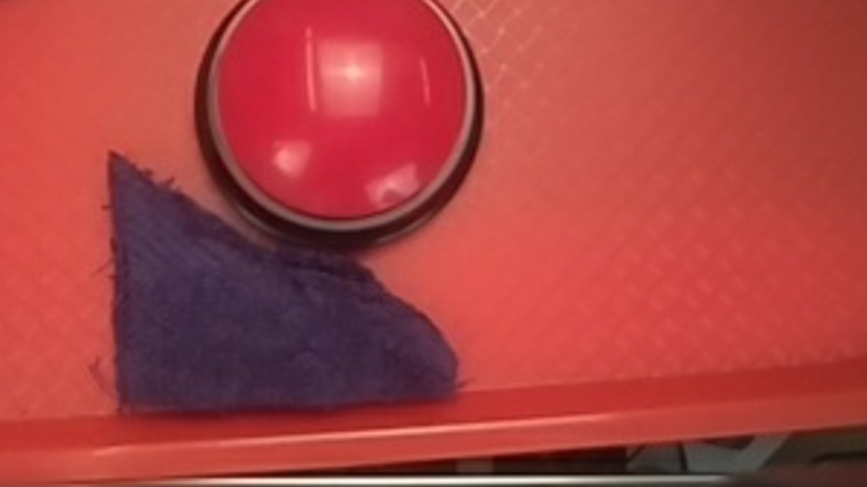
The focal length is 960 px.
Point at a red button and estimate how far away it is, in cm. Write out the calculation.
Position in the image: (340, 82)
Endpoints: (201, 102), (479, 102)
Size in pixels = 479 - 201 = 278 px
Real size ≈ 8.2 cm
Depth = focal length × real size / size in pixels = 960 × 8.2 / 278 = 28.3 cm
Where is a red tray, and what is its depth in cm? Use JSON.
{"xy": [720, 227], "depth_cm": 30.5}
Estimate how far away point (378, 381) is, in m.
0.29
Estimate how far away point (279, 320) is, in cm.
28.6
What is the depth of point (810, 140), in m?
0.31
